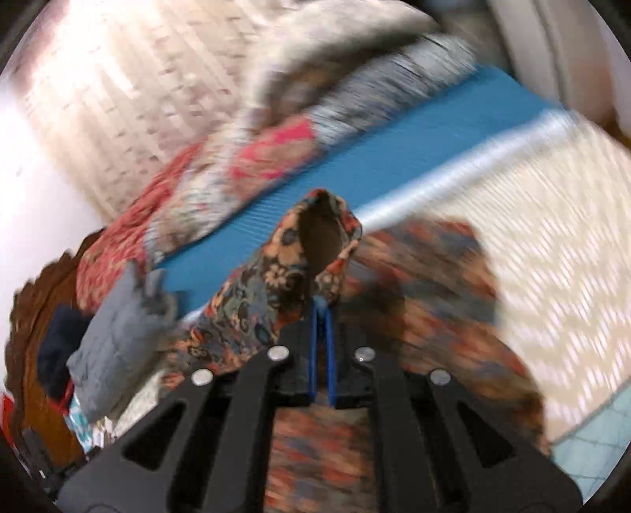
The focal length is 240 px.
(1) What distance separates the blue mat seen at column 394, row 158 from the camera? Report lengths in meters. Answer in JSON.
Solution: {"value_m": 0.379}
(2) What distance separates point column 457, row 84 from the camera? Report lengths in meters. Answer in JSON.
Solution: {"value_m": 0.403}
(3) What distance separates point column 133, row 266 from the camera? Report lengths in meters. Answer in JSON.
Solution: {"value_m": 0.422}
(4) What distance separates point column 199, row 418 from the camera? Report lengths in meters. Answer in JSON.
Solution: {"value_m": 0.050}
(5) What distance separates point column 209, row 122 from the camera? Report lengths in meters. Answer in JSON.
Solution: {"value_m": 1.059}
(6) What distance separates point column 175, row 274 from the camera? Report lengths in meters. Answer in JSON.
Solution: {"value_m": 0.659}
